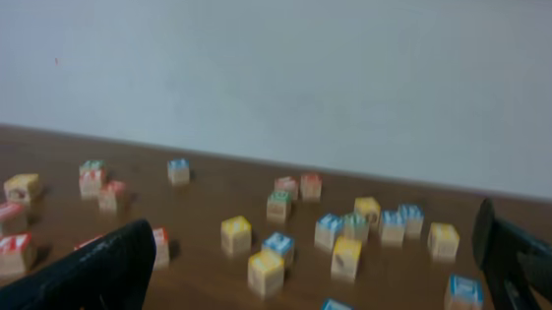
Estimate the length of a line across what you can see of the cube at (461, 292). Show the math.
Physical span ≈ 3.5 cm
Opposite edges: (446, 292), (481, 292)
Apparent span = 481 - 446 = 35 px
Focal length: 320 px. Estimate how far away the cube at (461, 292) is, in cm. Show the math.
Depth = focal length * physical span / apparent span = 320 * 3.5 / 35 = 32.0 cm
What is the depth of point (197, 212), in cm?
48.1
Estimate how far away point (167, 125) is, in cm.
68.6
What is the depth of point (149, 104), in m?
0.679
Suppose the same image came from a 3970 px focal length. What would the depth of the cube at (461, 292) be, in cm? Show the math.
Depth = focal length * physical span / apparent span = 3970 * 3.5 / 35 = 397.0 cm
